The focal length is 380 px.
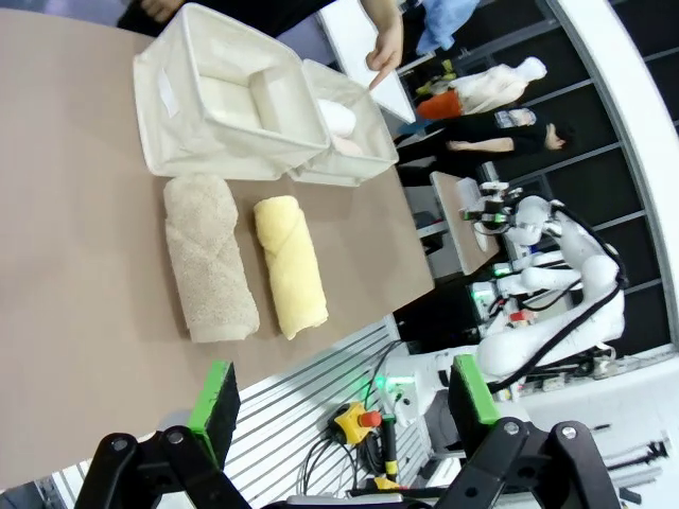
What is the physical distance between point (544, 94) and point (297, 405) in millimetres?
4459

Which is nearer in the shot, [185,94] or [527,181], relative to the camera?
[185,94]

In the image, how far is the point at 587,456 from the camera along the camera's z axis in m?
0.08

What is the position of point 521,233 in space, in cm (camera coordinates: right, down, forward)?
(58.1, -8.5, 113.0)

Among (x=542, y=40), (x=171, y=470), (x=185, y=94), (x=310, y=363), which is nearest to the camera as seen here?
(x=171, y=470)

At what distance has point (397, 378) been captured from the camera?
1031 millimetres

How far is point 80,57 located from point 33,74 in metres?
0.08

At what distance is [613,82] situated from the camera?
3144 millimetres

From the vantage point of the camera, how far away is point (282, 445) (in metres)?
0.70

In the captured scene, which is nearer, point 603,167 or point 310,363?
point 310,363

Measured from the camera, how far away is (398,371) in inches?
41.17

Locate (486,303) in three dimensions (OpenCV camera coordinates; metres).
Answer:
(0.815, 0.238, 2.010)

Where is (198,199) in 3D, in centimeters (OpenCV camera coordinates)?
(-16.8, -7.3, 44.1)

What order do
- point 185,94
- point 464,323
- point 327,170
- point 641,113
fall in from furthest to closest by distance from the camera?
point 641,113
point 464,323
point 327,170
point 185,94

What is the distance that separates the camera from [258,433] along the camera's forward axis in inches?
26.10

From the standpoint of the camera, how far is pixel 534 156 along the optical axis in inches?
156.30

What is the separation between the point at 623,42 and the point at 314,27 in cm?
406.2

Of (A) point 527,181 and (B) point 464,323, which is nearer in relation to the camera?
(B) point 464,323

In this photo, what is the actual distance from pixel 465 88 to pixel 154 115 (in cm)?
284.9

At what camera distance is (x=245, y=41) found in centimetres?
56.6

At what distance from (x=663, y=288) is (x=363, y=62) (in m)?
4.19

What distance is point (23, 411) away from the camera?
10.27 inches

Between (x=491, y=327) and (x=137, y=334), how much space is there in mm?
2013
